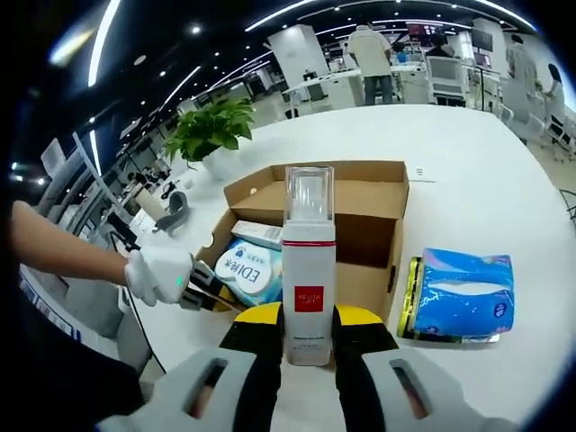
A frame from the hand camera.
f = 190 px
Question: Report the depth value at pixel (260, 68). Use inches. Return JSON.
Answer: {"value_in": 175.6}

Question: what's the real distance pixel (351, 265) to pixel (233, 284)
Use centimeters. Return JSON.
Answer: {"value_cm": 18.1}

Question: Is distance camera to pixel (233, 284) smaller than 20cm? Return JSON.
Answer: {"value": false}

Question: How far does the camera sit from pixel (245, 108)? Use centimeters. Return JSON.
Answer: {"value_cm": 60.6}

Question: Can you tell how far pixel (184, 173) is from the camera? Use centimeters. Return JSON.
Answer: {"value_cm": 114.1}

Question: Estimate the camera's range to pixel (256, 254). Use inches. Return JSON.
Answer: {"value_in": 10.9}

